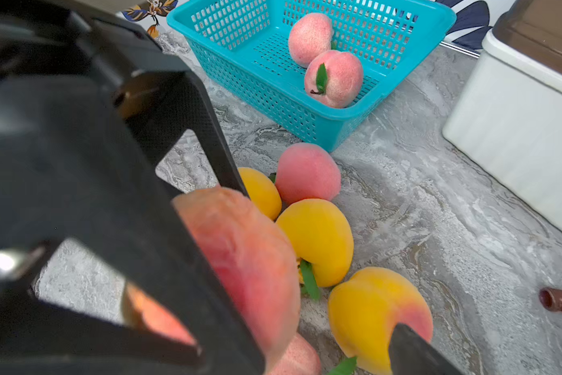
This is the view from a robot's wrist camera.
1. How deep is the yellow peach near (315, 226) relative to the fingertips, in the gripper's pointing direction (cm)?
About 14.5 cm.
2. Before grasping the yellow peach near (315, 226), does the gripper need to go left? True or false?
False.
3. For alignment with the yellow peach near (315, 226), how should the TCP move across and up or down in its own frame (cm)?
5.0 cm right, 5.3 cm down.
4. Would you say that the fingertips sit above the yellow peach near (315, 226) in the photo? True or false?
False.
